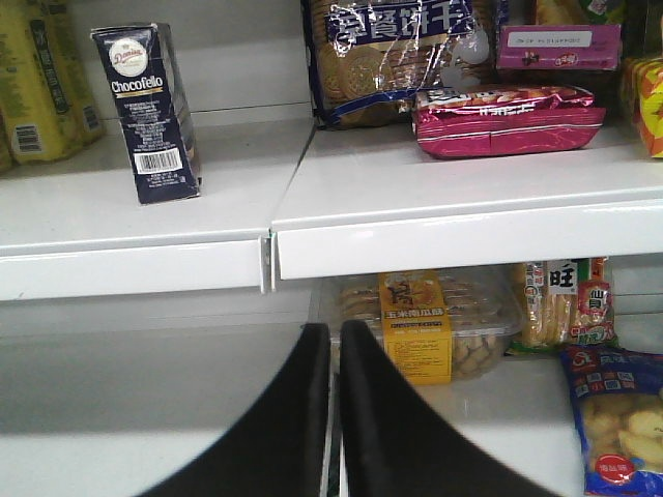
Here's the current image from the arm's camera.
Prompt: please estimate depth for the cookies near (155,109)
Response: 346 mm.

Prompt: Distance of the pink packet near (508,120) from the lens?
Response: 350 mm.

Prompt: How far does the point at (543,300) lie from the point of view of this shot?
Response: 608 mm.

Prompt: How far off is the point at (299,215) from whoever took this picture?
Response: 305 mm.

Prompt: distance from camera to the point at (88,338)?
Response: 770 mm.

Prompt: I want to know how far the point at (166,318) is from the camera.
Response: 758 mm.

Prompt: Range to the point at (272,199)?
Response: 361 mm.

